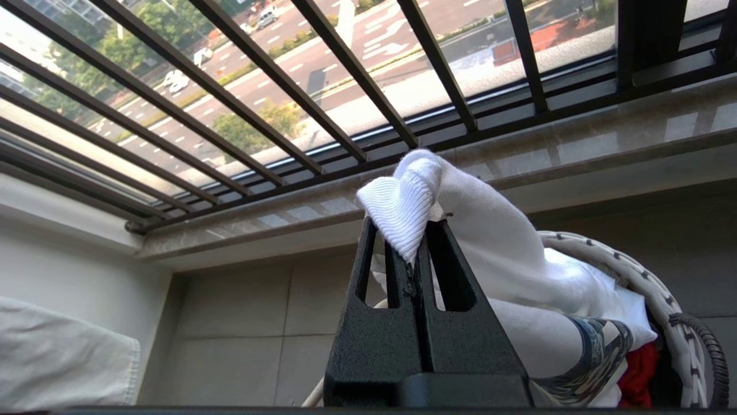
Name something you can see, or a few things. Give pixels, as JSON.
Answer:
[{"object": "garment", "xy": [496, 230]}, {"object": "white cloth", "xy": [58, 357]}]

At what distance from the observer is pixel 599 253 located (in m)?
0.490

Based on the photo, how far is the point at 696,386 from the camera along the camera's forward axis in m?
0.387

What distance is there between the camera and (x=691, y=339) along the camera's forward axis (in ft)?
1.323

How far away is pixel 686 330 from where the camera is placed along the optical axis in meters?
0.408
